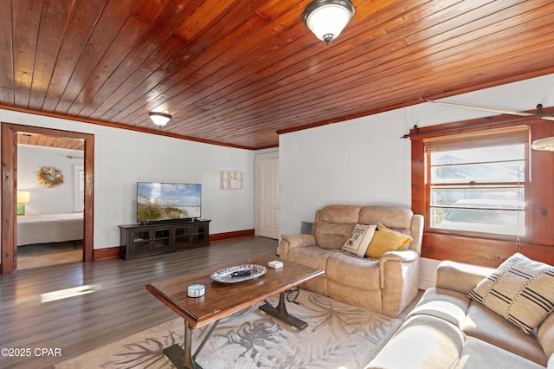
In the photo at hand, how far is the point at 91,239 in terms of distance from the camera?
177 inches

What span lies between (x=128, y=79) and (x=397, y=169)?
3341 millimetres

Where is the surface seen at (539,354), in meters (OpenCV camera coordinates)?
(1.29, 0.84, 1.29)

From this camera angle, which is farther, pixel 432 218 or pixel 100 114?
pixel 100 114

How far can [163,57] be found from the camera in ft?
7.27

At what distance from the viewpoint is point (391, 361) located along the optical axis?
1.12 metres

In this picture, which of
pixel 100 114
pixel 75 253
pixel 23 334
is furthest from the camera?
pixel 75 253

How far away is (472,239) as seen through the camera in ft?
9.62

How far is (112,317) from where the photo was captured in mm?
2525

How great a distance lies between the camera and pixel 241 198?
6840 mm

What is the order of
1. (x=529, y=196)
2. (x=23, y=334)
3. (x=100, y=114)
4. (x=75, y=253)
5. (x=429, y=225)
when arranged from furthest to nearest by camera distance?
1. (x=75, y=253)
2. (x=100, y=114)
3. (x=429, y=225)
4. (x=529, y=196)
5. (x=23, y=334)

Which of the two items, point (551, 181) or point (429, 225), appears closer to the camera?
point (551, 181)

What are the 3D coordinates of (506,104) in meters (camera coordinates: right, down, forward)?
(2.37, -0.83, 2.72)

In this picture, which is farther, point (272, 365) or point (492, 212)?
point (492, 212)

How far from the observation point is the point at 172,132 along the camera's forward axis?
5363 millimetres

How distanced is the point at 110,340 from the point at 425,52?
11.4ft

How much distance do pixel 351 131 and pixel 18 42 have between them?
3.71 metres

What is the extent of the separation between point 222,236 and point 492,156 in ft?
17.5

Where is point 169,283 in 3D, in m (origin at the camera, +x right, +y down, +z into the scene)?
(-0.83, 0.76, 2.02)

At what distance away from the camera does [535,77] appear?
2547mm

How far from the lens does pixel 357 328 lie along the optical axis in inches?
92.6

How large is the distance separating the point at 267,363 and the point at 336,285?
1.26 metres

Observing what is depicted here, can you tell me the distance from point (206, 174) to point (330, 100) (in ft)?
12.3
